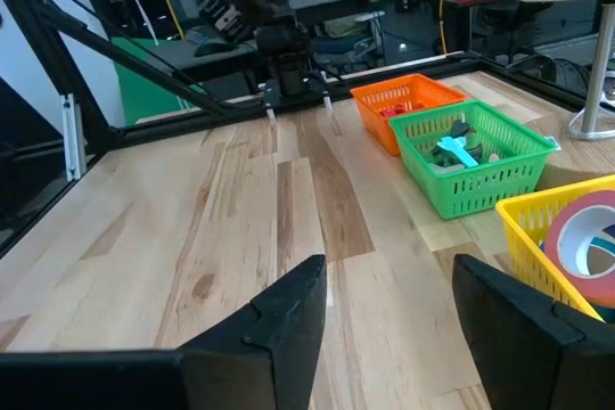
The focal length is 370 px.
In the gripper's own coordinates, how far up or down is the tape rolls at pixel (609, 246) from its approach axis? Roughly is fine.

Down by 0.05 m.

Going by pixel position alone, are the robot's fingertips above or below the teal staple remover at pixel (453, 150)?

Below.

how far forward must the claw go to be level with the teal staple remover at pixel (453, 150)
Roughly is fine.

~0.27 m.

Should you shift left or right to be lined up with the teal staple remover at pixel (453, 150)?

Right.

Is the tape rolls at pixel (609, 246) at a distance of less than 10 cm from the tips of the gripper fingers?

No.

